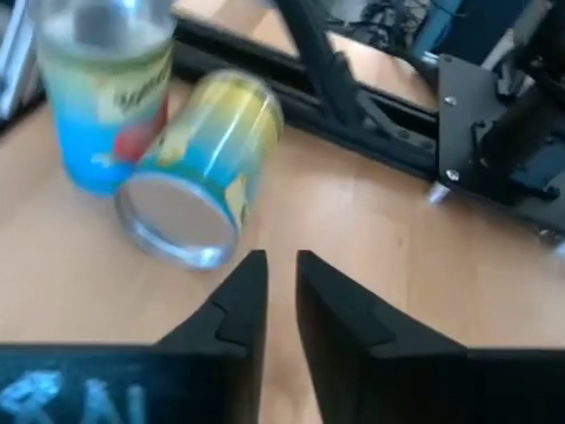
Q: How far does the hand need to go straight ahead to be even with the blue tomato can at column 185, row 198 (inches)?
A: 3 inches
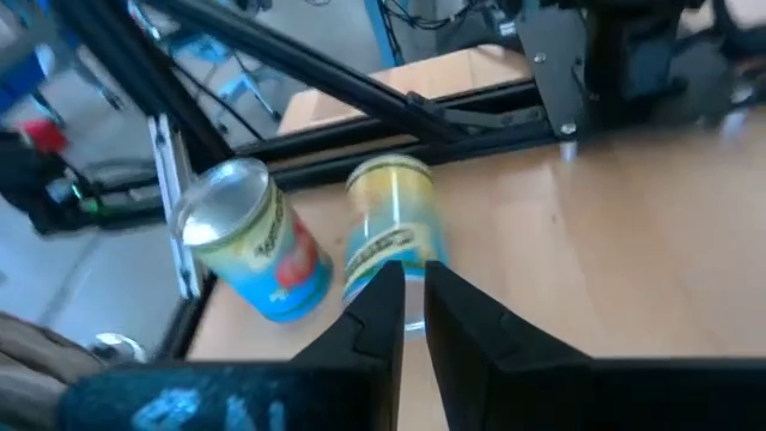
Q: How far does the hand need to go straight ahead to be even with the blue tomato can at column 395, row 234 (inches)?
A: 4 inches
